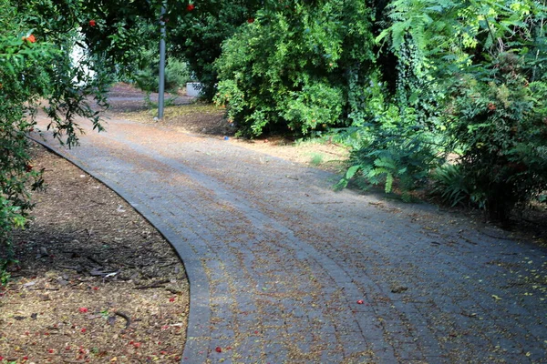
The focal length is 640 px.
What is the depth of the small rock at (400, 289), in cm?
538.5
